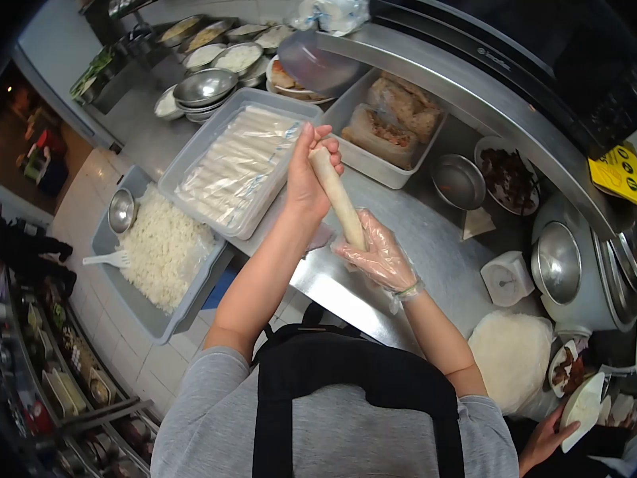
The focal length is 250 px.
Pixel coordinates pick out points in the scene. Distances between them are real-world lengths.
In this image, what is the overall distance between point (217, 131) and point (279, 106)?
17.7cm

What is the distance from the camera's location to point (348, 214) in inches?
12.76

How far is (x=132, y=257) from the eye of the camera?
2.333 ft

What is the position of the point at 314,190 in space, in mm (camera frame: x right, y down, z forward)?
(-5, -60, 300)

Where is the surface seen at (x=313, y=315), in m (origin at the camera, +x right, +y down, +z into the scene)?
(-0.026, 0.395, 1.219)

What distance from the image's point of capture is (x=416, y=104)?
541mm

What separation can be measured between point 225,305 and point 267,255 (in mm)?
94

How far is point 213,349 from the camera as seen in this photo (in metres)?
0.249

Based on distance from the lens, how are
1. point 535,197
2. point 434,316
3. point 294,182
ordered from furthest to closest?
point 535,197
point 434,316
point 294,182

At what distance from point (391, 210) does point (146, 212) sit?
822 mm

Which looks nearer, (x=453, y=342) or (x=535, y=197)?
(x=453, y=342)

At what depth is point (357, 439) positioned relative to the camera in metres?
0.153

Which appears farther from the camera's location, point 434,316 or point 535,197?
point 535,197

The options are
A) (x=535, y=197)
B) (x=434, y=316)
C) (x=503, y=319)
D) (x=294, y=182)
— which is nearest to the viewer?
(x=294, y=182)

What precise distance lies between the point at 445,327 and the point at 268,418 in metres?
0.274

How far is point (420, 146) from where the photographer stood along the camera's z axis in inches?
22.69

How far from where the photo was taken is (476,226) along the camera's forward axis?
1.654 ft

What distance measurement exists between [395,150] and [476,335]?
1.523 feet

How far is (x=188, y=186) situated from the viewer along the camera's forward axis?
0.515 metres

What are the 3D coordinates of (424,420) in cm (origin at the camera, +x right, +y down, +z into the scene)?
(9.9, 17.4, 17.0)

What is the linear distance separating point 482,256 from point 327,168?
17.77 inches

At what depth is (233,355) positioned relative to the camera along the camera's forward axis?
0.250m
